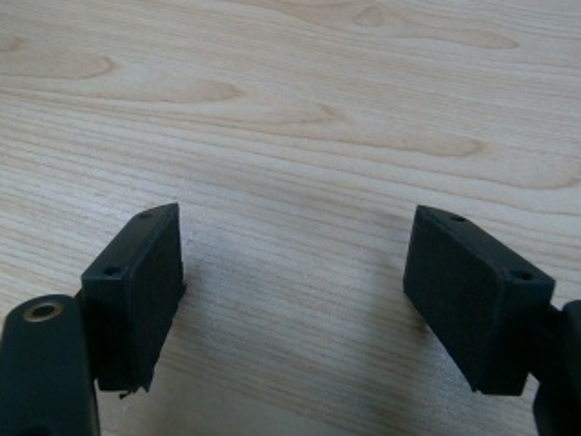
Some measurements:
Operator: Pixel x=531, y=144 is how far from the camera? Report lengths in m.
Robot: Its depth is about 0.138 metres.
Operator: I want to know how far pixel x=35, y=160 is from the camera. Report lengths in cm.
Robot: Maybe 12.2 centimetres.
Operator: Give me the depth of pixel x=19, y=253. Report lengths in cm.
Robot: The camera is 10.7 centimetres from pixel x=19, y=253.
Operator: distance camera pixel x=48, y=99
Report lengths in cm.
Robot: It's about 13.5 centimetres away.
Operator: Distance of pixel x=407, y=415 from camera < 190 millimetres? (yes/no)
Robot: Yes
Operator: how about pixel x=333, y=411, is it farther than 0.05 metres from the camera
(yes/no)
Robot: Yes
